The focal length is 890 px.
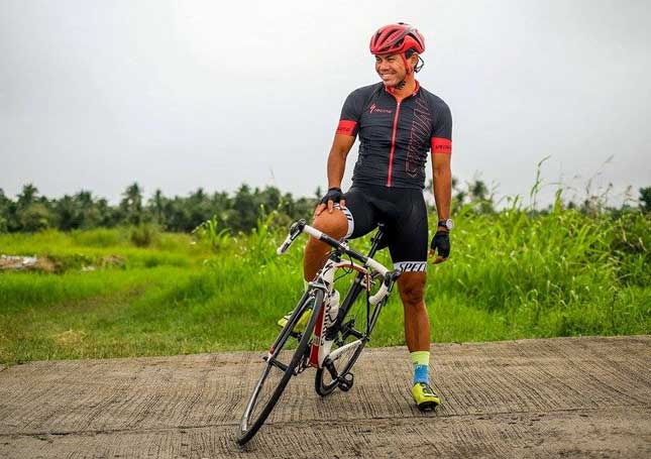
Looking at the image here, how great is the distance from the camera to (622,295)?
8.91 metres

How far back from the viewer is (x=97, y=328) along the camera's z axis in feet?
32.7

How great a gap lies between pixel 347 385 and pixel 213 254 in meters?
7.29

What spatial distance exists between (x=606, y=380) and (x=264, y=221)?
7261 mm

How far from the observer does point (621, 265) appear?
11094mm

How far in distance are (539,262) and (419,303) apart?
4739 mm

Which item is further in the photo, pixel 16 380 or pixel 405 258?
pixel 16 380

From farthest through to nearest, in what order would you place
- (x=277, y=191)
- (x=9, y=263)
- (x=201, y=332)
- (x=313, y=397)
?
1. (x=277, y=191)
2. (x=9, y=263)
3. (x=201, y=332)
4. (x=313, y=397)

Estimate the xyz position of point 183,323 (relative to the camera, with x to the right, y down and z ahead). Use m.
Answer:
(-1.55, 1.02, 9.63)

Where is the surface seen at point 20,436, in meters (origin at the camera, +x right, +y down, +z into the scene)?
(-1.68, 1.14, 4.88)

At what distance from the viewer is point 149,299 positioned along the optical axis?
1120 centimetres

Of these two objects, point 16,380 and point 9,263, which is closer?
point 16,380

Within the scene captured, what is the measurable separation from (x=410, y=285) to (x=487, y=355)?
70.2 inches

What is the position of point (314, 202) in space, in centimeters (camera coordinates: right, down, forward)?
(-19, -45, 1480)

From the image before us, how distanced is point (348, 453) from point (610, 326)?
14.5 feet

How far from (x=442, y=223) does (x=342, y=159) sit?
695 millimetres

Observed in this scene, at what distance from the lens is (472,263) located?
10203 millimetres

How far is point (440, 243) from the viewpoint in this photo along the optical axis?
5.16 meters

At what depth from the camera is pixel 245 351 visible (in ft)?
23.1

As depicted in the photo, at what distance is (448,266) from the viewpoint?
10.1m

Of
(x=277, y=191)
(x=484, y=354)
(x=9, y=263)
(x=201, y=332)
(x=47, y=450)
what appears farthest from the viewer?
(x=277, y=191)

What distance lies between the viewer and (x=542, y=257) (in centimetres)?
972
